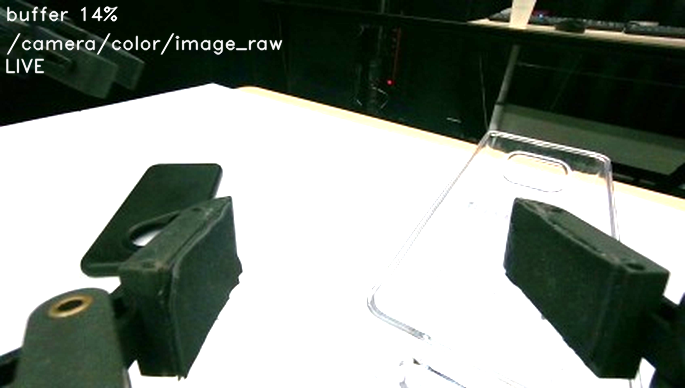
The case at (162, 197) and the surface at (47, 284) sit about 11cm from each other.
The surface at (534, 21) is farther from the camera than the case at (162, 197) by 90cm.
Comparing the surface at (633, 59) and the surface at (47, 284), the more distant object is the surface at (633, 59).
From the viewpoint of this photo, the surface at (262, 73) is 169cm away.
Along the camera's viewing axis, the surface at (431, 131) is 213cm out.
